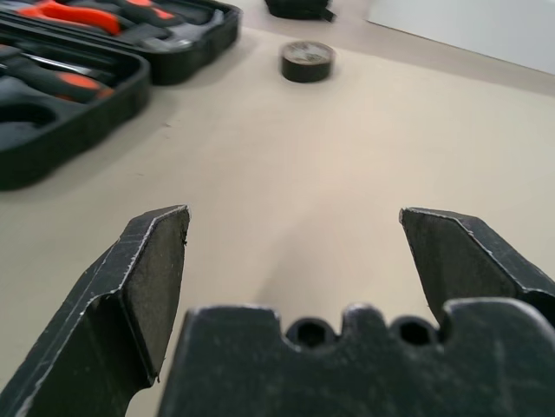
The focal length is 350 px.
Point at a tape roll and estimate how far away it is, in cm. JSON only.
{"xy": [309, 60], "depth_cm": 29.8}
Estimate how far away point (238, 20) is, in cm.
33.9
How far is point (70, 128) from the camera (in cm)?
18.9
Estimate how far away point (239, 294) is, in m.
0.139
